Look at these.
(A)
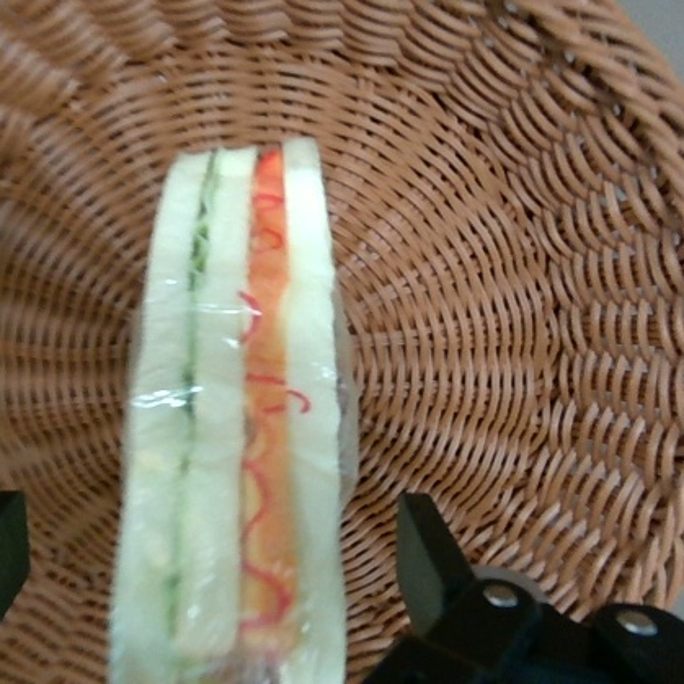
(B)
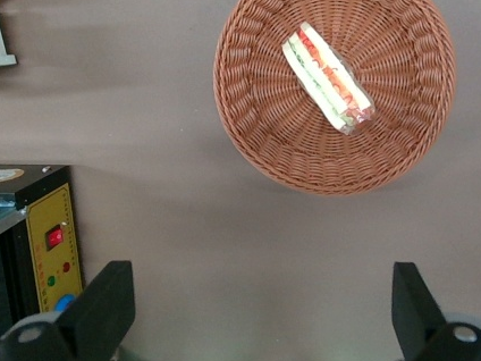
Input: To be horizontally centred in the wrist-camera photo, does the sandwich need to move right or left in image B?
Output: left
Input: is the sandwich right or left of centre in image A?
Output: left
